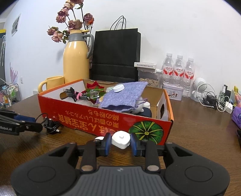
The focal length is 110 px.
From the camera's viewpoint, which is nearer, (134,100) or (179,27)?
(134,100)

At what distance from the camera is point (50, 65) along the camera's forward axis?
830 mm

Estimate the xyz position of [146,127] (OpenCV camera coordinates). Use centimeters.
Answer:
(4.1, 3.1, 17.8)

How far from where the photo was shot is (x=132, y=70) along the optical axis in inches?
20.85

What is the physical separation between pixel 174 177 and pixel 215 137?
312 mm

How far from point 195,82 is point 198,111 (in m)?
0.209

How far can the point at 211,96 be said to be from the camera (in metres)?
0.494

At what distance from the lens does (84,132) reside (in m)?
0.237

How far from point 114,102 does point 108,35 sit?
0.476 m

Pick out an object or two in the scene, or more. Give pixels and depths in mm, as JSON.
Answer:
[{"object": "purple knit pouch", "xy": [125, 94], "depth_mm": 247}, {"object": "white plug adapter", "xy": [120, 139], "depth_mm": 138}]

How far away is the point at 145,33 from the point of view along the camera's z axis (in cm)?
53.0

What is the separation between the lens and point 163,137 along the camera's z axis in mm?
175

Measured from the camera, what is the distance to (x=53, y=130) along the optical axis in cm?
21.2

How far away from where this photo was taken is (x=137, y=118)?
0.574 feet

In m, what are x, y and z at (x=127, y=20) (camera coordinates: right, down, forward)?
(0.041, -0.536, 0.524)

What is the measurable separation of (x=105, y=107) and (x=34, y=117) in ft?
0.800

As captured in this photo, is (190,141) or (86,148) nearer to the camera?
(86,148)

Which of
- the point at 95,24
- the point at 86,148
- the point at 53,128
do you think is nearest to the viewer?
the point at 86,148
